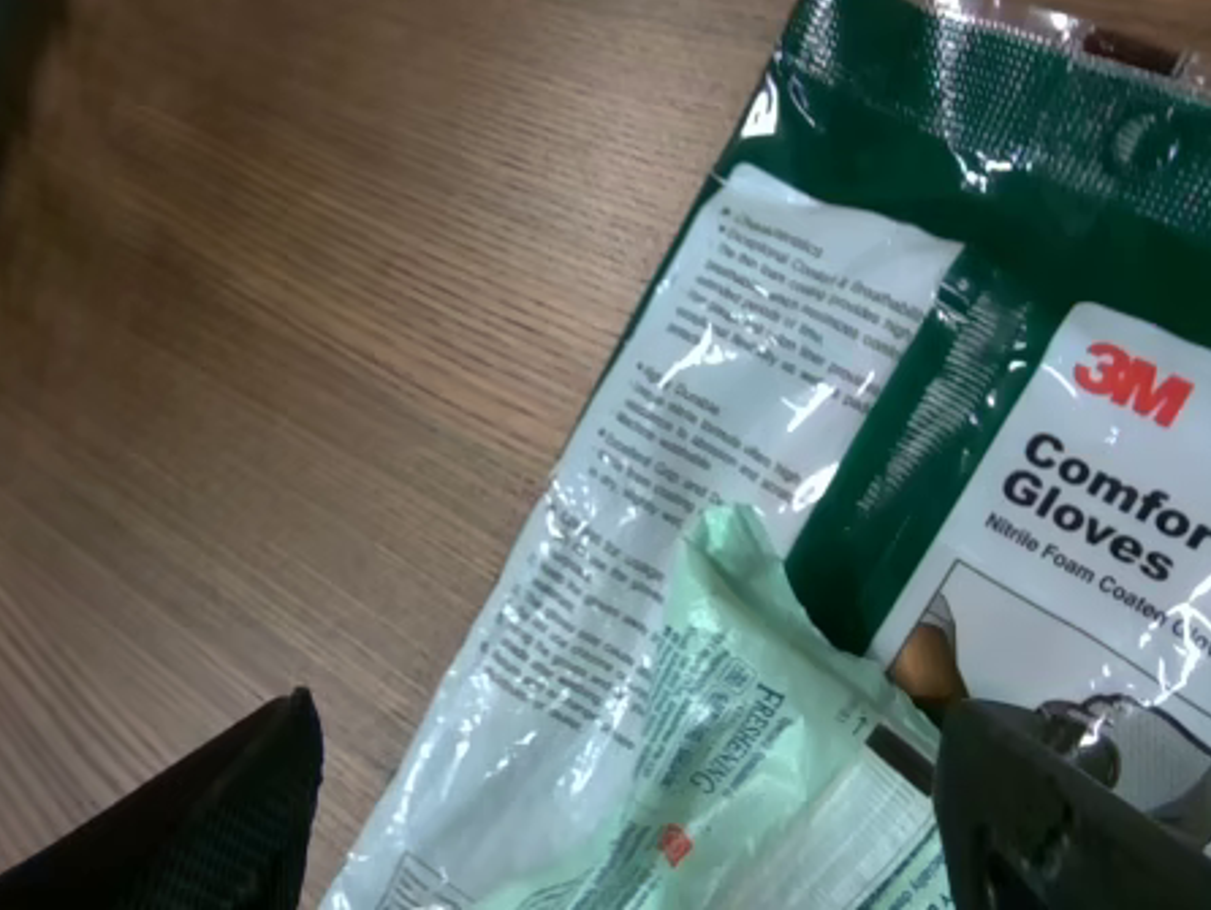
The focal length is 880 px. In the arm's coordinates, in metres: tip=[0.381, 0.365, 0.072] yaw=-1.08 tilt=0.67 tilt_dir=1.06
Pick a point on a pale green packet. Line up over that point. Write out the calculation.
Pale green packet: at (772, 819)
Going straight down, the gripper lands at: (730, 685)
Error right in the picture ≈ 0.006 m
Error up in the picture ≈ -0.018 m
Picture right, in the arm's axes = (cos(yaw), sin(yaw)) = (cos(-1.08), sin(-1.08)) = (0.471, -0.882)
Picture up, in the arm's axes = (-sin(yaw), cos(yaw)) = (0.882, 0.471)
Move = error right * picture right + error up * picture up = 0.006 * (0.471, -0.882) + (-0.018) * (0.882, 0.471) = (-0.013, -0.014) m
New position = tip + move = (0.381, 0.365) + (-0.013, -0.014) = (0.368, 0.351) m
Length of the move = sqrt((-0.013)^2 + (-0.014)^2) = 0.019 m
Already lined up (within 0.02 m)? 0.019 < 0.02, so yes
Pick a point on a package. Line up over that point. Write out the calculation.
Package: at (1065, 335)
Going straight down, the gripper lands at: (730, 685)
Error right in the picture ≈ 0.049 m
Error up in the picture ≈ 0.055 m
Picture right, in the arm's axes = (cos(yaw), sin(yaw)) = (cos(-1.08), sin(-1.08)) = (0.471, -0.882)
Picture up, in the arm's axes = (-sin(yaw), cos(yaw)) = (0.882, 0.471)
Move = error right * picture right + error up * picture up = 0.049 * (0.471, -0.882) + 0.055 * (0.882, 0.471) = (0.072, -0.017) m
New position = tip + move = (0.381, 0.365) + (0.072, -0.017) = (0.453, 0.348) m
Length of the move = sqrt(0.072^2 + (-0.017)^2) = 0.074 m
Already lined up (within 0.02 m)? 0.074 >= 0.02, so no
